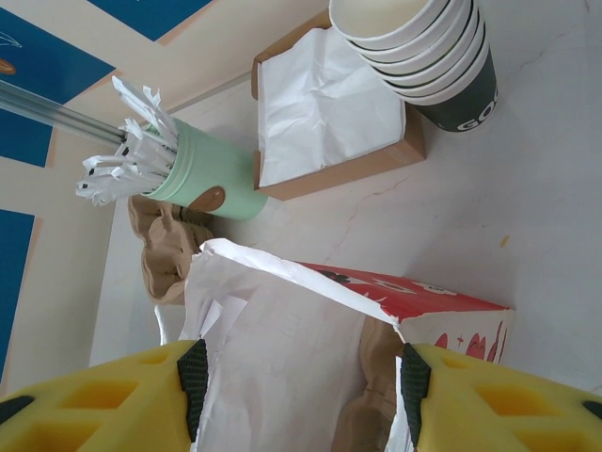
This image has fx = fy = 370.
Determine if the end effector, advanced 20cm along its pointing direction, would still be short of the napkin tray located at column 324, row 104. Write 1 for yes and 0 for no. 1
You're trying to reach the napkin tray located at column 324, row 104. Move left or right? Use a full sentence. In this image, the napkin tray located at column 324, row 104 sits on the gripper's right.
